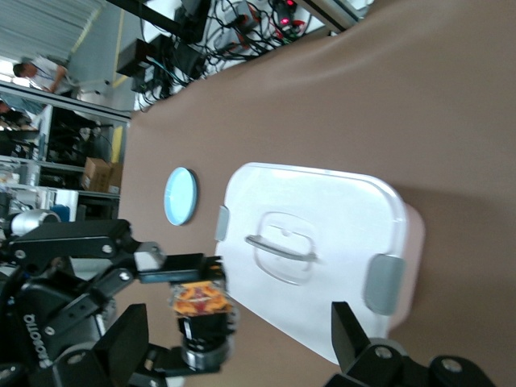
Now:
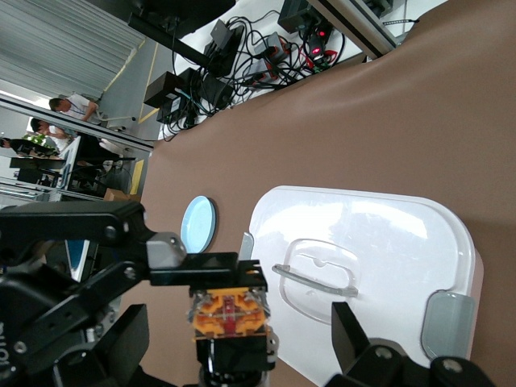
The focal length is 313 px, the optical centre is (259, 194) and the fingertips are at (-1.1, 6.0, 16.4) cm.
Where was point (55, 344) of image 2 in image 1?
[74, 328]
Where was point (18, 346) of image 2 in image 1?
[48, 330]
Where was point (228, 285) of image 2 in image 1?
[197, 279]
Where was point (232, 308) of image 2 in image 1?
[201, 295]
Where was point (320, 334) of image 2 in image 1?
[286, 292]
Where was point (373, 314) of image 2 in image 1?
[328, 276]
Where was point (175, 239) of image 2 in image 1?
[156, 247]
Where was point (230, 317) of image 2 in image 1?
[200, 301]
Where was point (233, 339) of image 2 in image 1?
[203, 316]
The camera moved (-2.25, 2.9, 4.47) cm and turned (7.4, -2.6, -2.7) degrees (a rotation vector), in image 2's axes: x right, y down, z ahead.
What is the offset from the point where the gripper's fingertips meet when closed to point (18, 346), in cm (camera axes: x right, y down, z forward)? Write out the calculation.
In image 1: (48, 330)
Lens distortion: too large to triangulate
Estimated depth ≈ 15.5 cm
Right of the camera ≈ -12.1 cm
Down from the camera ≈ 7.6 cm
Offset = (right, down, depth) - fingertips = (-12.1, 7.6, 15.5) - (-1.1, 6.0, 16.4) = (-11.0, 1.6, -0.9) cm
Is that point where the fingertips would close? no
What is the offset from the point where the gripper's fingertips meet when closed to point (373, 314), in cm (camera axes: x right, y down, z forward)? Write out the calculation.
In image 1: (328, 276)
Lens distortion: small
Corrected for the turn = (328, 276) rotated by (-7.4, 2.6, 2.7) degrees = (341, 326)
Parallax in x = 341 - 373 = -32 px
Pixels from centre = 341 - 259 = 82 px
Depth = (focal length × move right - pixels from centre × move ahead) / parallax = (313 × (-2.25) - 82 × 4.47) / (-32) = (-704.25 - 366.54) / (-32) = -1070.79 / (-32) = 33.5 cm
Right of the camera = (x - centre x) × depth / focal length = (373 - 259) × 33.5 / 313 = 12.2 cm
Down from the camera = (y - centre y) × depth / focal length = (314 - 194) × 33.5 / 313 = 12.8 cm
Offset = (right, down, depth) - fingertips = (12.2, 12.8, 33.5) - (-1.1, 6.0, 16.4) = (13.3, 6.8, 17.1) cm
Is that point where the fingertips would close? no
